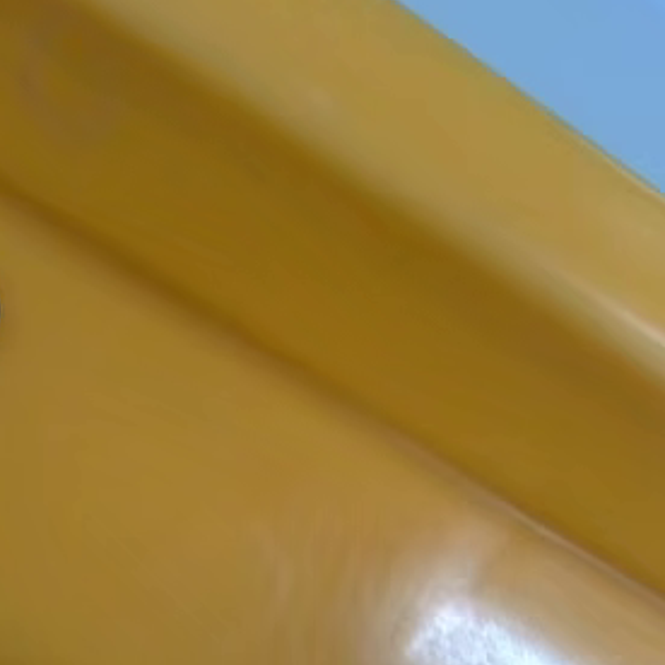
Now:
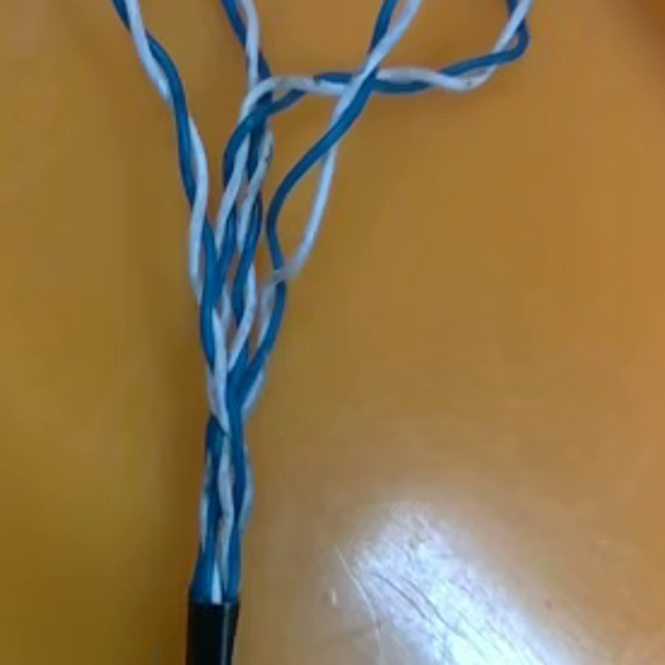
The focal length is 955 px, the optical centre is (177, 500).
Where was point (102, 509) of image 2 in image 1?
out of view
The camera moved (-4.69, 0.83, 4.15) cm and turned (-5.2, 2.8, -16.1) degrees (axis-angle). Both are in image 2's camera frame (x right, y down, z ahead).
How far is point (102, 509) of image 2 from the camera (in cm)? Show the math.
Match in image 1: out of view, so can't triangulate
Depth by eye ≈ 9.8 cm
